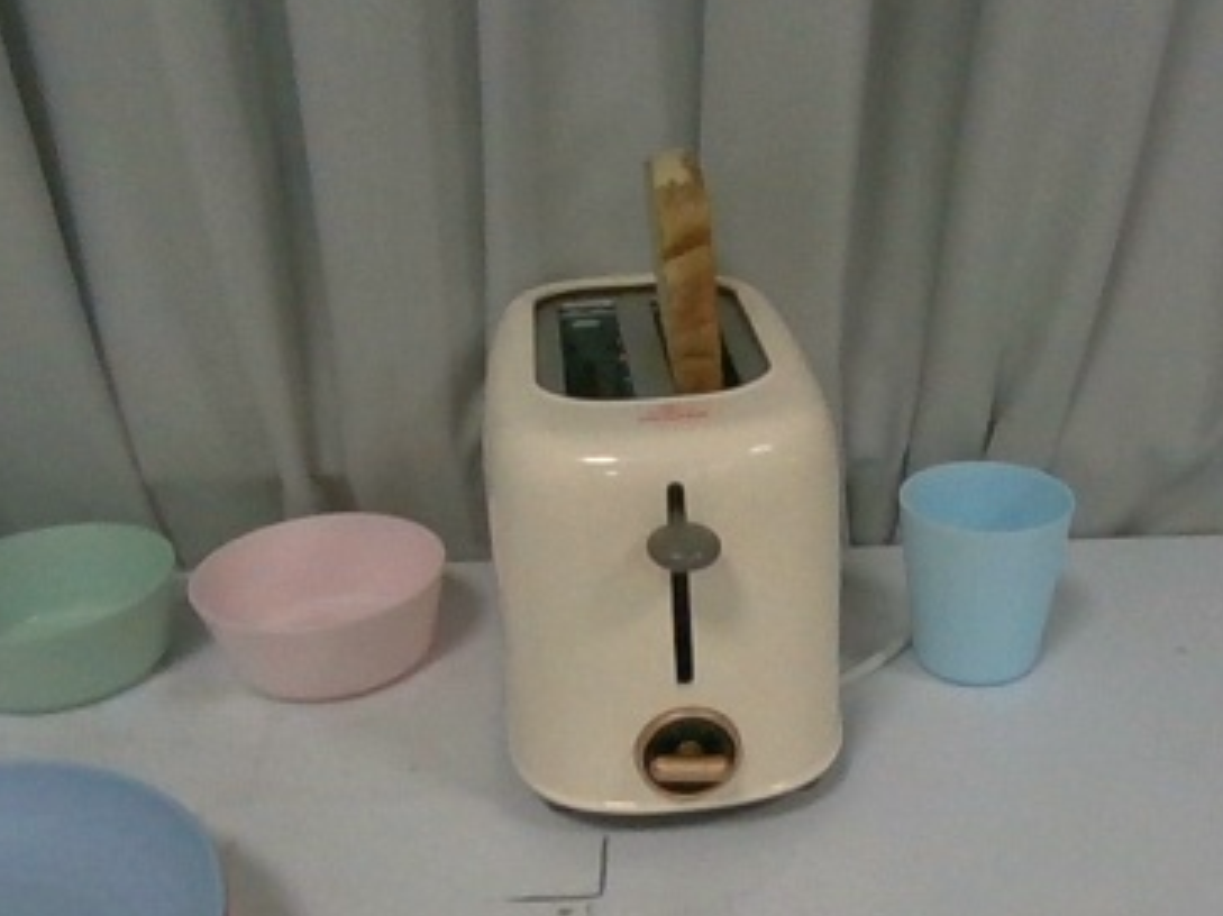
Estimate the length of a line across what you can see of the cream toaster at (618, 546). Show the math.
Physical size ≈ 12.7 cm
Endpoints: (494, 555), (840, 532)
Apparent size = √((840 − 494)² + (555 − 532)²) = 347 px
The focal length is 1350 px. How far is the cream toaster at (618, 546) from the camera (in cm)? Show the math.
Depth = focal length × physical size / apparent size = 1350 × 12.7 / 347 = 49.4 cm
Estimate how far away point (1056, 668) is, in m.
0.63
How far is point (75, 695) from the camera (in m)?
0.62
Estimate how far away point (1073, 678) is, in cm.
62.4
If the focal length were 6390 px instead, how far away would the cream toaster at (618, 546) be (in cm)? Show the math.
Depth = focal length × physical size / apparent size = 6390 × 12.7 / 347 = 233.9 cm
